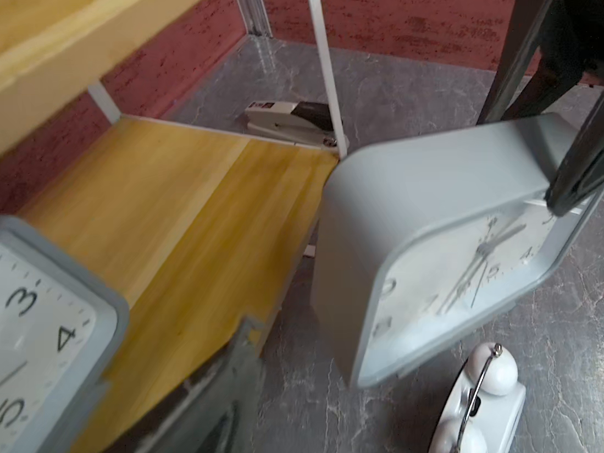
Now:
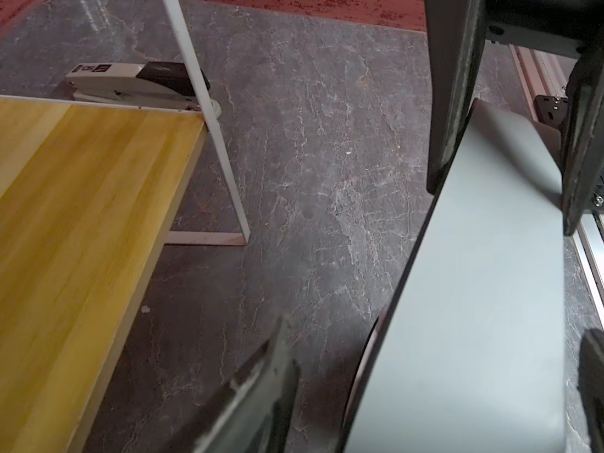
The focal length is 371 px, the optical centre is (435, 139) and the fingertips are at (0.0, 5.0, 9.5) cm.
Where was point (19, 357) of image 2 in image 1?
[204, 328]
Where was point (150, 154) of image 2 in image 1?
[298, 183]
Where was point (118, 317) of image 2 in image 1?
[268, 312]
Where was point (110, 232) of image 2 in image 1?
[266, 243]
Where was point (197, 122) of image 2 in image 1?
[332, 159]
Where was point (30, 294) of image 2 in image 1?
[215, 282]
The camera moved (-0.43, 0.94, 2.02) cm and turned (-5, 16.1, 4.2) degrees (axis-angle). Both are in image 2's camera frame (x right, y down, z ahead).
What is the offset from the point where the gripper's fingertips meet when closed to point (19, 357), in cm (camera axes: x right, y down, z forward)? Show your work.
In image 1: (204, 328)
Lens distortion: small
With the camera's turn undone = (204, 328) rotated by (5, -16.1, -4.2) degrees = (59, 353)
Shift in x = 59 − 19 = 40 px
Pixels from centre = 59 − 435 = -376 px
Depth = (focal length × move right − pixels from centre × move ahead) / shift = (371 × (-0.43) − (-376) × 2.02) / 40 = (-159.53 − (-759.52)) / 40 = 599.99 / 40 = 15.0 cm
Right of the camera ≈ -16.9 cm
Down from the camera ≈ 8.3 cm
From the fingertips = (right, down, depth) − fingertips = (-16.9, 8.3, 15.0) − (0.0, 5.0, 9.5) = (-16.9, 3.3, 5.5) cm
If I closed now, would that point be between the fingertips? no
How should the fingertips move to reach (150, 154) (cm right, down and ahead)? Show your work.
In image 1: (298, 183)
Lens distortion: small
With the camera's turn undone = (298, 183) rotated by (5, -16.1, -4.2) degrees = (167, 170)
Shift in x = 167 − 150 = 17 px
Pixels from centre = 167 − 435 = -268 px
Depth = (focal length × move right − pixels from centre × move ahead) / shift = (371 × (-0.43) − (-268) × 2.02) / 17 = (-159.53 − (-541.36)) / 17 = 381.83 / 17 = 22.5 cm
Right of the camera = (x − centre x) × depth / focal length = (150 − 435) × 22.5 / 371 = -17.3 cm
Down from the camera = (y − centre y) × depth / focal length = (154 − 139) × 22.5 / 371 = 0.9 cm
From the fingertips = (right, down, depth) − fingertips = (-17.3, 0.9, 22.5) − (0.0, 5.0, 9.5) = (-17.3, -4.1, 13.0) cm
If I closed now, would that point be between the fingertips? no
